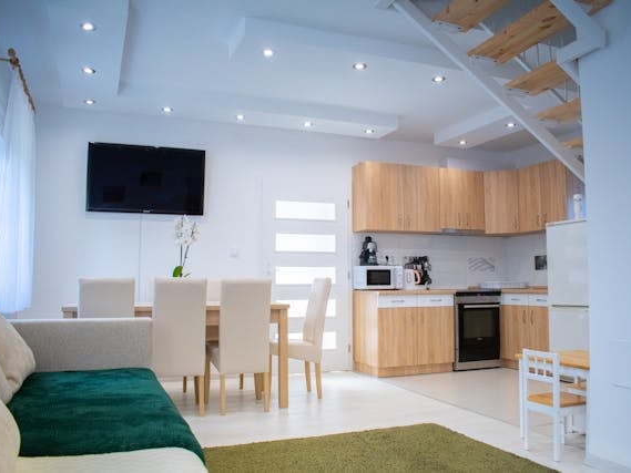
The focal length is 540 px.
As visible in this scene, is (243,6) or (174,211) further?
(174,211)

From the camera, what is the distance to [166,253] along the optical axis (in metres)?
5.64

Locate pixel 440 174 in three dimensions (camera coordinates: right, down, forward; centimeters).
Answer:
(153, -76, 656)

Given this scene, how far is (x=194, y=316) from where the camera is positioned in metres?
4.14

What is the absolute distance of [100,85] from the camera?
477 centimetres

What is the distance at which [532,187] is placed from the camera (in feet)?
20.9

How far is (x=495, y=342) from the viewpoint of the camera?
6.34 meters

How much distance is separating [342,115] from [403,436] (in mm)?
3383

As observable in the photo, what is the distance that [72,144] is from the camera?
17.9 feet

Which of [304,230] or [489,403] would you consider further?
[304,230]

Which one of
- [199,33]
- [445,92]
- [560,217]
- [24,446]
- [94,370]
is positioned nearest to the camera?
[24,446]

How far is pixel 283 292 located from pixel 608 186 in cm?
378

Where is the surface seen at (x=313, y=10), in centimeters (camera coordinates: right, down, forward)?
(-1, -155, 368)

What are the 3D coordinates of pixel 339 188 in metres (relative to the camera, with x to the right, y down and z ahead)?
(0.29, -0.56, 6.37)

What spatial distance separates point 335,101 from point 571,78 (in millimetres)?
2610

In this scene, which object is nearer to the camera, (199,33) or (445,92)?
(199,33)

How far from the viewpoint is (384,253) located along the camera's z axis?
6560 mm

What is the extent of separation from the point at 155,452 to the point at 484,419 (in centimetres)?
297

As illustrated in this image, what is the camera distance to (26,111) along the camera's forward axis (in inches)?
172

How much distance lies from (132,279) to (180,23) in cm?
197

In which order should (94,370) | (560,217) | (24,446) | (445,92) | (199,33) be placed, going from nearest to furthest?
(24,446)
(94,370)
(199,33)
(445,92)
(560,217)

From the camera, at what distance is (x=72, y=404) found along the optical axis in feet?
7.38

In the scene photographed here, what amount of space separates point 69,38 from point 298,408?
323cm
